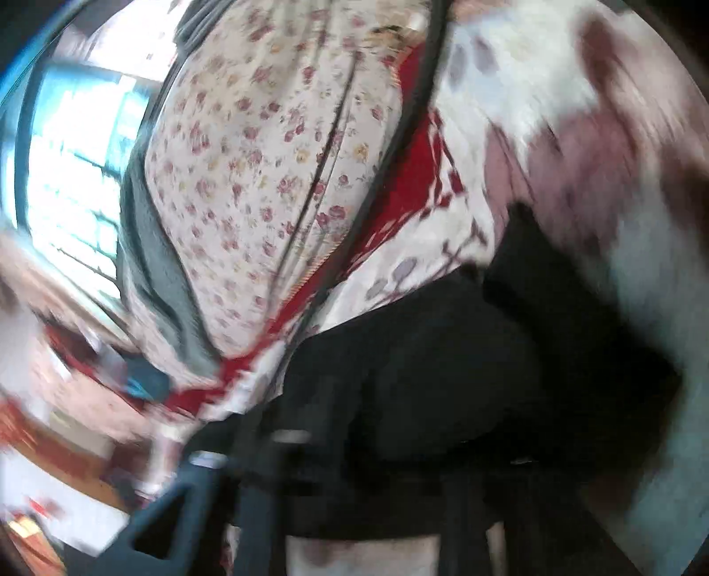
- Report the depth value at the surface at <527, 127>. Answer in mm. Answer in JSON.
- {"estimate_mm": 72}
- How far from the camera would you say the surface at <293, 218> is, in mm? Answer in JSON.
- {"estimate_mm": 414}
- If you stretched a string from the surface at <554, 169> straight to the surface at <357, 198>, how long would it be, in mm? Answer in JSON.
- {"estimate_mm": 342}
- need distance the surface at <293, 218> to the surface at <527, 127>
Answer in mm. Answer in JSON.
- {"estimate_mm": 390}
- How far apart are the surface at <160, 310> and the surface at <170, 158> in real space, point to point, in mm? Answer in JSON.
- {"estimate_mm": 433}
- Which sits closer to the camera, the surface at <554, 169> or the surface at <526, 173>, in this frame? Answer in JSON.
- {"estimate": "surface at <554, 169>"}
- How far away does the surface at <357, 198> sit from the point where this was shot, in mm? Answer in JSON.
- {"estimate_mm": 378}
